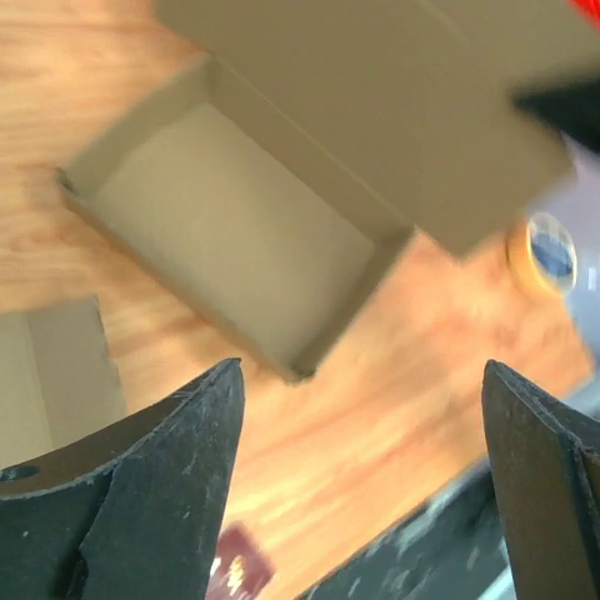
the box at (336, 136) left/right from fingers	Left by 27 mm
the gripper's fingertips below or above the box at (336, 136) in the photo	Below
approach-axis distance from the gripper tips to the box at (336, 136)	347 mm
